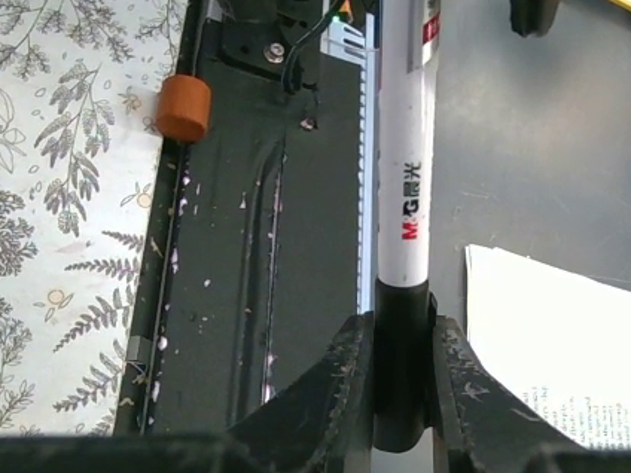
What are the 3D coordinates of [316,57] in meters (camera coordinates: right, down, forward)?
(0.002, -0.130, 0.472)

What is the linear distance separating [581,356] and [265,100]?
0.313 meters

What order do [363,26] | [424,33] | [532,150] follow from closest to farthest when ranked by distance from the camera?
1. [424,33]
2. [363,26]
3. [532,150]

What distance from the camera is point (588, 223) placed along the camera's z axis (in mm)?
551

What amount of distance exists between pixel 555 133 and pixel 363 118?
0.212 metres

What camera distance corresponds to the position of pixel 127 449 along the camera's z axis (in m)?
0.037

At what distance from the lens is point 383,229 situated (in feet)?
0.405

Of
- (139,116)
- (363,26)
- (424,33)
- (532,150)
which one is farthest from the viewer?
(532,150)

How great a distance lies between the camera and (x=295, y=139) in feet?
1.454

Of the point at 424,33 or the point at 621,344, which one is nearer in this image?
the point at 424,33

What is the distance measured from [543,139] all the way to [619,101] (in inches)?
5.76

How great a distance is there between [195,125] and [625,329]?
392mm

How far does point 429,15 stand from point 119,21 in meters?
0.359

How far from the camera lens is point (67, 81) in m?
0.395

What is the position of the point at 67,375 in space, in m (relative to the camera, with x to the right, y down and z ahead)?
(-0.122, 0.070, 0.340)

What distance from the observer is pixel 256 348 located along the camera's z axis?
0.383 meters

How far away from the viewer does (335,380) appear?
0.103 metres

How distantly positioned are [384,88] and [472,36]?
496mm

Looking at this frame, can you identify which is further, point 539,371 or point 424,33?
point 539,371

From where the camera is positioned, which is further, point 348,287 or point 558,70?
point 558,70

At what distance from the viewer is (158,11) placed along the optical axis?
437 millimetres

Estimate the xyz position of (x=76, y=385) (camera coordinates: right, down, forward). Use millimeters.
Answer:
(-118, 75, 340)

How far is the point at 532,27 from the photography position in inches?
3.82
